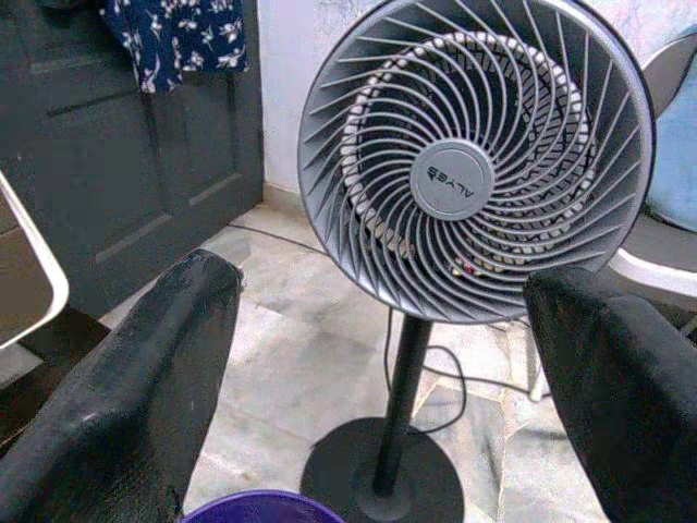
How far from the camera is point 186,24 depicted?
3.180 feet

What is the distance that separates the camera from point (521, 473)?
0.83 metres

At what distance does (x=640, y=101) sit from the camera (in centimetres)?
28.3

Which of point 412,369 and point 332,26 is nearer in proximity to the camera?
point 412,369

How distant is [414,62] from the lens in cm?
31.3

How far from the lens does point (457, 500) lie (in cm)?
76.6

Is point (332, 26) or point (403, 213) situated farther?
point (332, 26)

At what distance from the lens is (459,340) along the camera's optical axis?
107.4 centimetres

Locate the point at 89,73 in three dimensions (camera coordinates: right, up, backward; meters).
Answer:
(-0.500, 0.356, -0.857)

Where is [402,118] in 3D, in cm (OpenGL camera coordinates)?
(4.0, 10.2, -32.6)

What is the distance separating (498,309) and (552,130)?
5.61 inches

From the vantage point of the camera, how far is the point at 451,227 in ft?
1.15

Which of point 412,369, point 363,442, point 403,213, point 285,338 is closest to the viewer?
point 403,213

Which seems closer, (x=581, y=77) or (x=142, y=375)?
(x=142, y=375)

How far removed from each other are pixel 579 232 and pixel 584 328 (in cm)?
27.9

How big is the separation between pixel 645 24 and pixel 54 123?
46.74 inches

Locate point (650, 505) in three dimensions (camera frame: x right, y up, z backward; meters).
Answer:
(0.045, -0.036, -0.065)

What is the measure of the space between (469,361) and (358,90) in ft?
2.73

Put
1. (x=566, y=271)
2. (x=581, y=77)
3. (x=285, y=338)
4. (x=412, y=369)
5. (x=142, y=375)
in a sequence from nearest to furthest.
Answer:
(x=142, y=375)
(x=566, y=271)
(x=581, y=77)
(x=412, y=369)
(x=285, y=338)

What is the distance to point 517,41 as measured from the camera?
289mm

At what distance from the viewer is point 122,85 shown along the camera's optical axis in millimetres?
923

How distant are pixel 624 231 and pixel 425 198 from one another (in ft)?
0.46

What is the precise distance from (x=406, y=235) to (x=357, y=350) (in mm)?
703
